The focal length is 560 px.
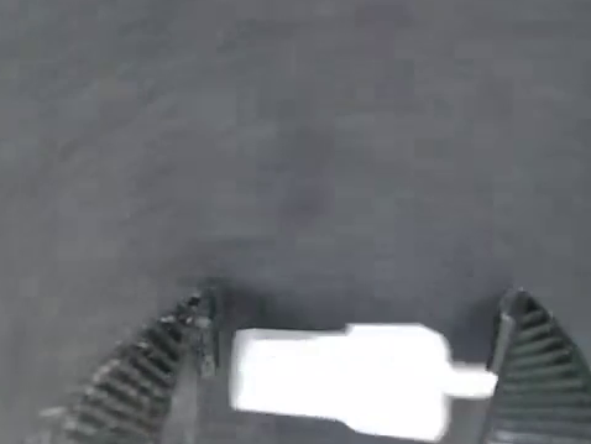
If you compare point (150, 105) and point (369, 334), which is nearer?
point (150, 105)

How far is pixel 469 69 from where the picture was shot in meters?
0.102

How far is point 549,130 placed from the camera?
107mm

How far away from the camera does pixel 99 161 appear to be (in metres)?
0.110

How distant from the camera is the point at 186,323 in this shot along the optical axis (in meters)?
0.110

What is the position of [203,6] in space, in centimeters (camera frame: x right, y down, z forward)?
(-1.6, -3.7, 9.7)

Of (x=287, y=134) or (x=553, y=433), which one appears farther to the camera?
(x=287, y=134)

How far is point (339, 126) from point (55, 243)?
6.5cm

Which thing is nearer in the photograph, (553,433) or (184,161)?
(553,433)

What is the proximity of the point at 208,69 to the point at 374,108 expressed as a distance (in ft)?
0.103

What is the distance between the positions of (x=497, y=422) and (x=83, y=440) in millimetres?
64

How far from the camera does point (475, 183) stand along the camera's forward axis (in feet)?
0.371

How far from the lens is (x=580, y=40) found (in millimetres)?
99

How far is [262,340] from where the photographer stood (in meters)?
0.126

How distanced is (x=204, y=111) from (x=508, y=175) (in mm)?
60

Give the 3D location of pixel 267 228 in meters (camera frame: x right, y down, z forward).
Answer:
(-0.006, 0.001, 0.117)

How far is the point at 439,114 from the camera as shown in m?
0.106

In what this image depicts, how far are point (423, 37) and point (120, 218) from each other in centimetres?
6.9

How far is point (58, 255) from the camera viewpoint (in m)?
0.119

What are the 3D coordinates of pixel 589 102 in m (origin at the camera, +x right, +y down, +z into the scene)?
(0.053, -0.021, 0.104)

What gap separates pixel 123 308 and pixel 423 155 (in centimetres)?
7.4
